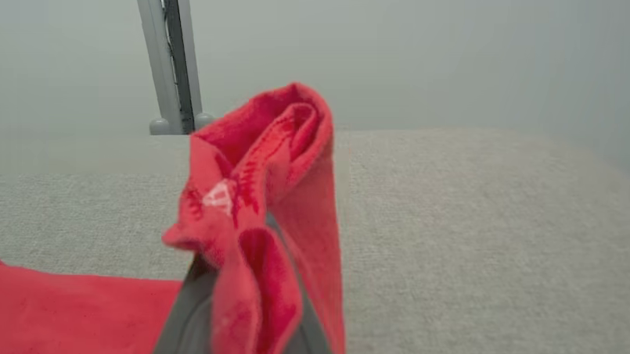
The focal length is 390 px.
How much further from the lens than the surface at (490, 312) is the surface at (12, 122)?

about 45.4 centimetres

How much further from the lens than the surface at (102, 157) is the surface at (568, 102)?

about 44.4 centimetres

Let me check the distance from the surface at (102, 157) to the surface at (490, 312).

about 32.1 centimetres

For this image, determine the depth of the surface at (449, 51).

about 70.6 centimetres

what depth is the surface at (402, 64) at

about 70.9 centimetres

